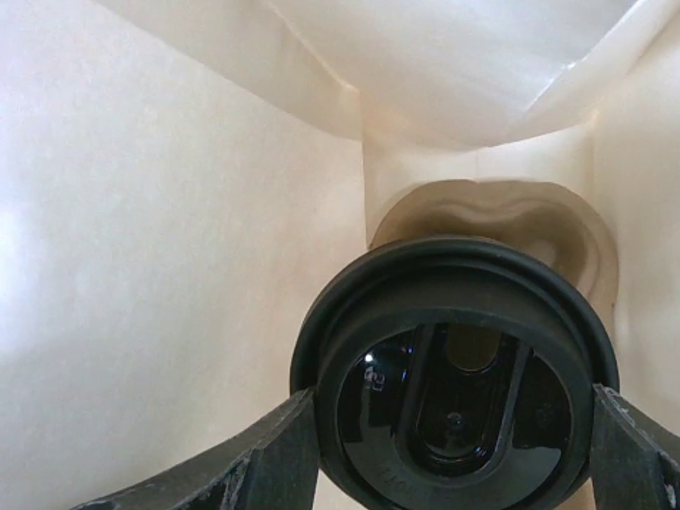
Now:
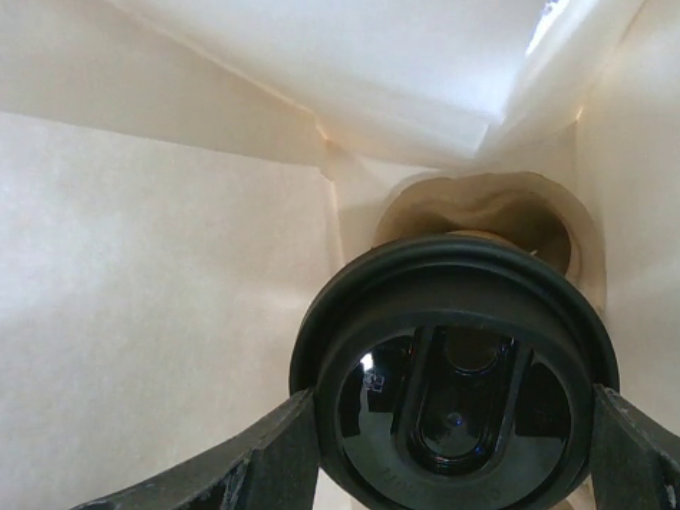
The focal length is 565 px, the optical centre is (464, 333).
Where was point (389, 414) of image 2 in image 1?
moved
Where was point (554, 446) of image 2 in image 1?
moved
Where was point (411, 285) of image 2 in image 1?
moved
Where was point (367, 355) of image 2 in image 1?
moved
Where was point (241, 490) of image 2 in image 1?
on the gripper
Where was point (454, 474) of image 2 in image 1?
moved
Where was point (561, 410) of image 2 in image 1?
moved
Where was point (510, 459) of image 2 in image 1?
moved
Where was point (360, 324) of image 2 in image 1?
moved
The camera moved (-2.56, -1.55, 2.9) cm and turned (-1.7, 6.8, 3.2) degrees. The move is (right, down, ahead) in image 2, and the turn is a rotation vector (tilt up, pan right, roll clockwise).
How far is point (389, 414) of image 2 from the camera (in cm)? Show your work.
Match in image 1: it moved, so can't triangulate
Depth by eye ≈ 15.2 cm
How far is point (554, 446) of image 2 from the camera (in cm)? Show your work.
Match in image 1: it moved, so can't triangulate
Depth by eye ≈ 15.0 cm
